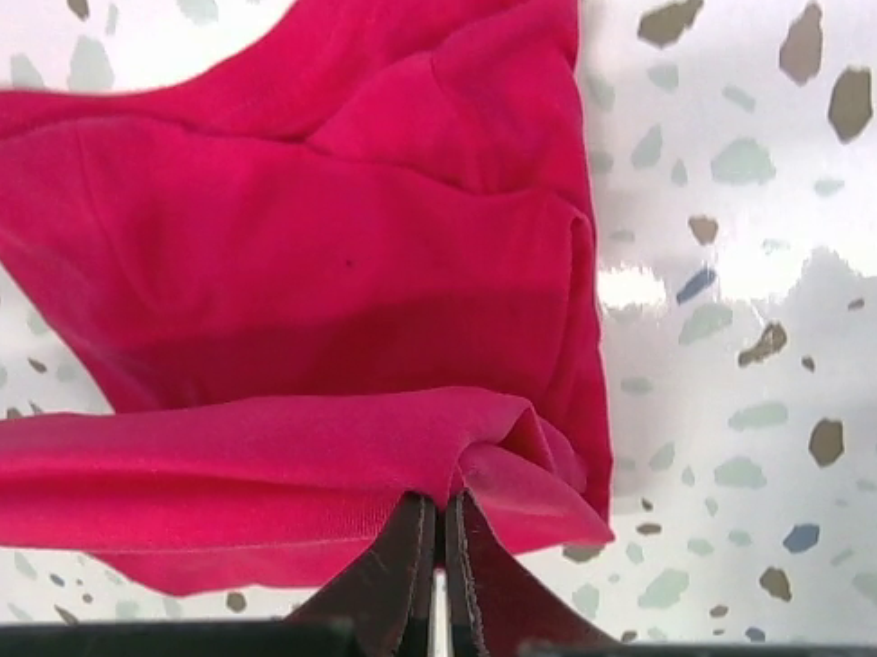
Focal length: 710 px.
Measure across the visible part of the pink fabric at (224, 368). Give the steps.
Physical size ~ 23.0 cm
Edges: (204, 75), (240, 583)
Size in the image = sqrt((240 - 204)**2 + (583 - 75)**2) = 509 px
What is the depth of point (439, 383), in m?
0.276
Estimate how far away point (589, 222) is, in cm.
24.1
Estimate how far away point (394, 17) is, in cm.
22.7
